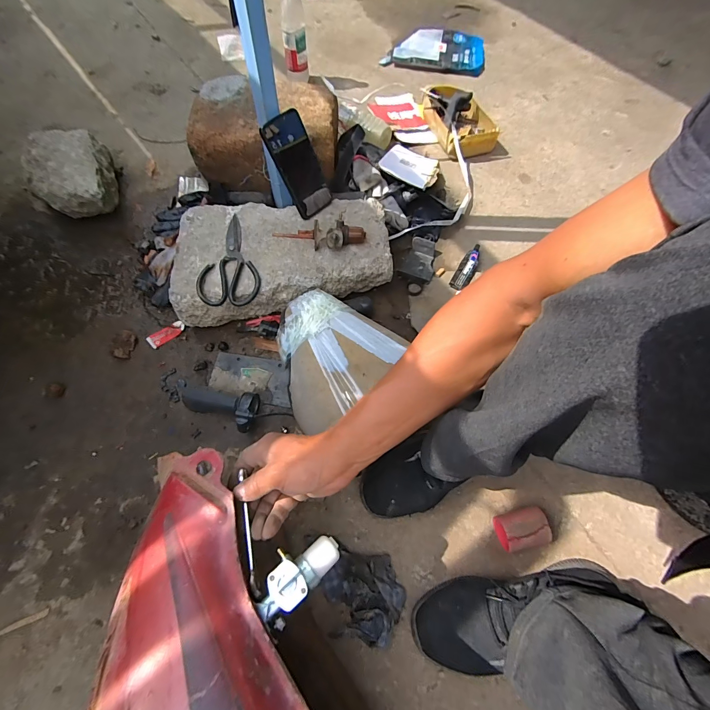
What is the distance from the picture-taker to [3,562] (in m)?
0.505

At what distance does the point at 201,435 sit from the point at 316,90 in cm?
79.5

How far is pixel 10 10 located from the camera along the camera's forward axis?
41.82 inches

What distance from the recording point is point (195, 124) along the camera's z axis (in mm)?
689

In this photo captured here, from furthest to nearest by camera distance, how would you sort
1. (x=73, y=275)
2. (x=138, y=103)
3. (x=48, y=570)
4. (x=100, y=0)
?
(x=100, y=0) → (x=138, y=103) → (x=73, y=275) → (x=48, y=570)

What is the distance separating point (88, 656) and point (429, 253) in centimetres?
90.6

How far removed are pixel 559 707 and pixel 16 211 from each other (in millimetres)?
1241

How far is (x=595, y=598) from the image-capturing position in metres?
0.368

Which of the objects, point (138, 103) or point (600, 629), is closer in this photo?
point (600, 629)

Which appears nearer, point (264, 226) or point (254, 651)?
point (254, 651)

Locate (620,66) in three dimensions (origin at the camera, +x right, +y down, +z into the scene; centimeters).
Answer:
(91.4, -99.3, 115.6)

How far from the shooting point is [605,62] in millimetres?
1161

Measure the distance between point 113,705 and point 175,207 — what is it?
2.833 ft

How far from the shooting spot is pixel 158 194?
0.822 m

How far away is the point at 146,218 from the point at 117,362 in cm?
36.9

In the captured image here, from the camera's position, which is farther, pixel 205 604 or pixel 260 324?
pixel 260 324

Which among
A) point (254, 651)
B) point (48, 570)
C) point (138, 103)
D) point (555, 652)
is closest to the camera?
point (254, 651)

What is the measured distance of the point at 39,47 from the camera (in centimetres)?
99.2

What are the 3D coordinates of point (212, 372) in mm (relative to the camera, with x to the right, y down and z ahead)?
(-273, 34, 644)

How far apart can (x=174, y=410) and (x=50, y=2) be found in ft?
4.851

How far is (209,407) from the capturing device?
1.966 feet

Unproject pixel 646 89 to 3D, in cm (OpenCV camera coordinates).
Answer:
(93.5, -85.3, 107.8)

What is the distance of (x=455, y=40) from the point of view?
1209mm
